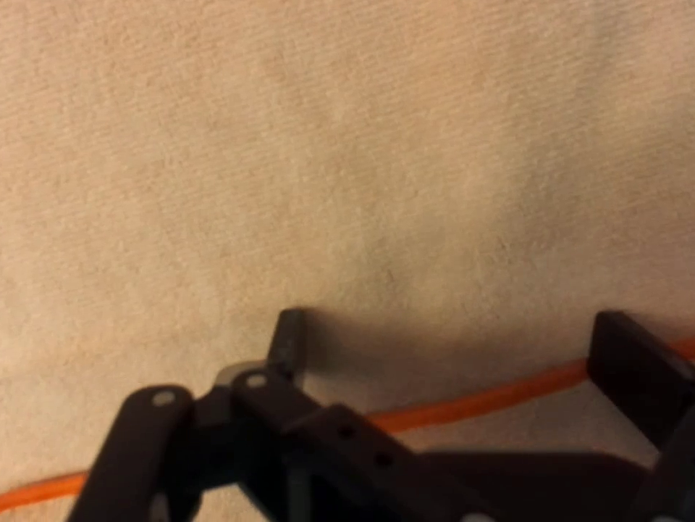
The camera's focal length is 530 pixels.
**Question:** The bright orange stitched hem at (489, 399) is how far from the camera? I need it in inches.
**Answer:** 6.6 in

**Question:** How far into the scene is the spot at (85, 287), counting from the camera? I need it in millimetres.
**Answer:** 167 mm

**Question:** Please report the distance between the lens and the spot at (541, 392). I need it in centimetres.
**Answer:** 16.7 cm

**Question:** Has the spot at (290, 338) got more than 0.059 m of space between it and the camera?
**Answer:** Yes

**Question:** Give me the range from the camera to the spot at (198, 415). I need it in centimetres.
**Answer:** 11.1 cm

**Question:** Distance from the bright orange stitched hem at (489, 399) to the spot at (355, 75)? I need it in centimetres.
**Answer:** 10.6 cm

